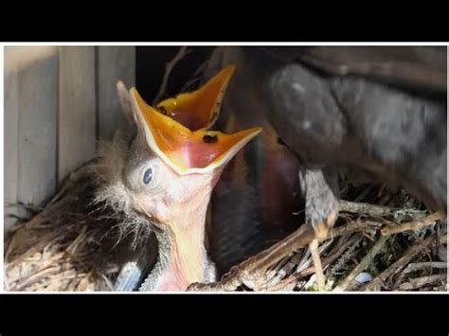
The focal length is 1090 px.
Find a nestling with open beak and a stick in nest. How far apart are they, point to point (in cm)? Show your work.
Nestling with open beak: pixel (174, 176), depth ≈ 28.1 cm
Stick in nest: pixel (413, 224), depth ≈ 28.1 cm
Gap across the image ≈ 6.3 cm
Depth gap = 28.1 − 28.1 = 0.0 cm
Straight-line distance = √(gap across the image² + depth gap²) = √(6.3² + 0.0²) = 6.3 cm
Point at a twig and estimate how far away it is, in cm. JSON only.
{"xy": [274, 253], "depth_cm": 28.1}
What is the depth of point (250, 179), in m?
0.281
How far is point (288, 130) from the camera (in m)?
0.271
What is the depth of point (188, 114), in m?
0.280
